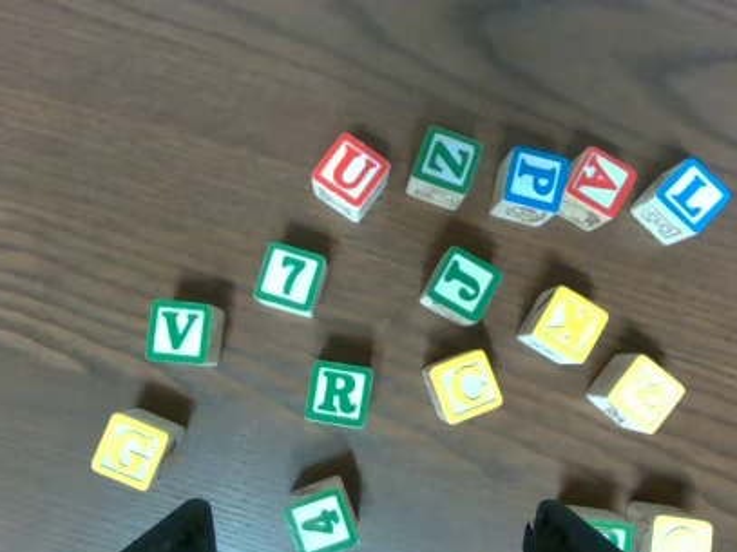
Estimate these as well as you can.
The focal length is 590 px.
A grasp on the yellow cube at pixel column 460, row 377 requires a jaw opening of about 3.2 cm.
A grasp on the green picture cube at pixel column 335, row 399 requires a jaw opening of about 3.0 cm.
